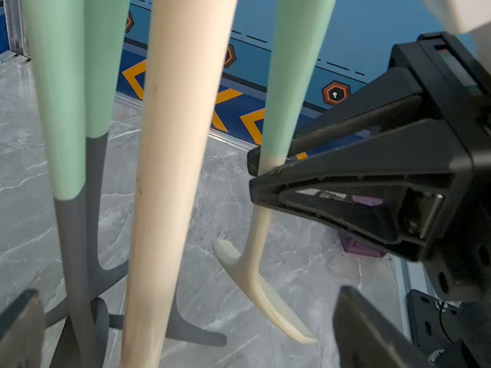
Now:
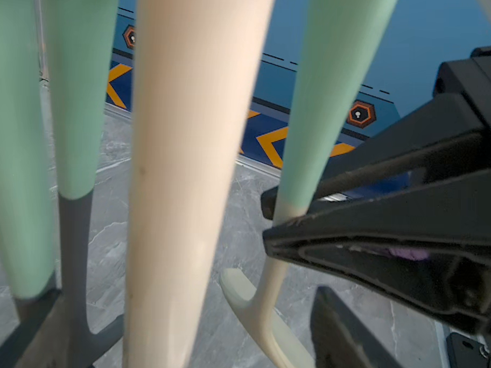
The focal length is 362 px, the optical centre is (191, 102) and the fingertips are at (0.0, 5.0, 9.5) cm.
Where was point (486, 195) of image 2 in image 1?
[422, 137]
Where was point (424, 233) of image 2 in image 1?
[377, 169]
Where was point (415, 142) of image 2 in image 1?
[373, 104]
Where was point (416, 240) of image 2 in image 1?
[371, 175]
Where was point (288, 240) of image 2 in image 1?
[270, 185]
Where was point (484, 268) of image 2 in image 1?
[421, 197]
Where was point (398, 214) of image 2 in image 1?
[358, 157]
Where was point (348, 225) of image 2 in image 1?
[318, 169]
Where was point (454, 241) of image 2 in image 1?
[399, 173]
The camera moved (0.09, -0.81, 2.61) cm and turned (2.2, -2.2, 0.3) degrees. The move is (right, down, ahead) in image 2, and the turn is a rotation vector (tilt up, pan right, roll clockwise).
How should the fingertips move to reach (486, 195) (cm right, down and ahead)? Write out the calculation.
Match in image 1: (422, 137)
Lens distortion: small
Corrected for the turn = (422, 137) rotated by (-2.2, 2.2, -0.3) degrees = (443, 151)
Disparity in y = 151 - 195 = -44 px
Pixels from centre = 151 - 102 = 49 px
Depth = (focal length · move down - pixels from centre · move ahead) / disparity = (362 · (-0.81) - 49 · 2.61) / (-44) = (-293.22 - 127.89) / (-44) = -421.11 / (-44) = 9.6 cm
Right of the camera ≈ 7.8 cm
Down from the camera ≈ 2.3 cm
From the fingertips = (right, down, depth) - fingertips = (7.8, 2.3, 9.6) - (0.0, 5.0, 9.5) = (7.8, -2.7, 0.1) cm
Between the fingers? no
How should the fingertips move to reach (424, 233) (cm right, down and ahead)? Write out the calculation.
Match in image 1: (377, 169)
Lens distortion: small
Corrected for the turn = (377, 169) rotated by (-2.2, 2.2, -0.3) degrees = (397, 184)
Disparity in y = 184 - 233 = -49 px
Pixels from centre = 184 - 102 = 82 px
Depth = (focal length · move down - pixels from centre · move ahead) / disparity = (362 · (-0.81) - 82 · 2.61) / (-49) = (-293.22 - 214.02) / (-49) = -507.24 / (-49) = 10.4 cm
Right of the camera ≈ 6.8 cm
Down from the camera ≈ 3.5 cm
From the fingertips = (right, down, depth) - fingertips = (6.8, 3.5, 10.4) - (0.0, 5.0, 9.5) = (6.8, -1.5, 0.9) cm
Between the fingers? no
